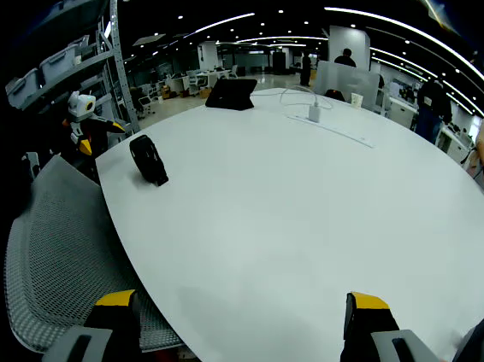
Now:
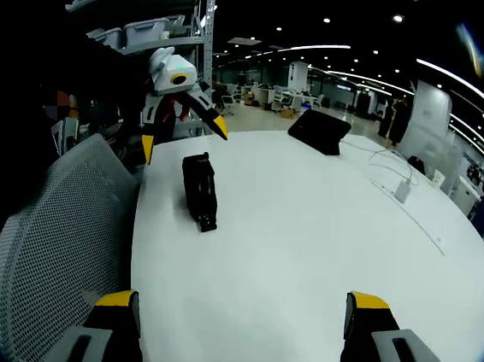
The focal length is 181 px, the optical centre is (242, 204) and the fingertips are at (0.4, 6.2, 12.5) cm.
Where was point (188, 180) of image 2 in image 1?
[136, 154]
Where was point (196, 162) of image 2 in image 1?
[138, 141]
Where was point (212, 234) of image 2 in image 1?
[167, 185]
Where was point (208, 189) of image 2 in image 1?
[153, 155]
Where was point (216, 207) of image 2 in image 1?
[163, 166]
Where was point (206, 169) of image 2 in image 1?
[148, 141]
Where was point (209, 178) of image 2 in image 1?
[152, 146]
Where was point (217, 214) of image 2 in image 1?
[165, 169]
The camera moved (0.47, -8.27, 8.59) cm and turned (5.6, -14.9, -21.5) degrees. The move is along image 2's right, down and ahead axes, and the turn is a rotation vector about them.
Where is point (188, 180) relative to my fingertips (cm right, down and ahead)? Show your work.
Match in image 1: (136, 154)
Lens distortion: too large to triangulate
Estimated depth ≈ 27.6 cm
Right of the camera ≈ -8.5 cm
Down from the camera ≈ -3.8 cm
From the fingertips = (right, down, depth) - fingertips = (-8.5, -3.8, 27.6) - (0.4, 6.2, 12.5) = (-8.9, -10.0, 15.1) cm
Between the fingers? no
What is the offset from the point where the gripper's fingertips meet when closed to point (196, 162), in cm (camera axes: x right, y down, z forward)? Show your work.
Match in image 1: (138, 141)
Lens distortion: too large to triangulate
Estimated depth ≈ 27.7 cm
Right of the camera ≈ -7.4 cm
Down from the camera ≈ -6.7 cm
From the fingertips = (right, down, depth) - fingertips = (-7.4, -6.7, 27.7) - (0.4, 6.2, 12.5) = (-7.8, -12.9, 15.2) cm
Between the fingers? no
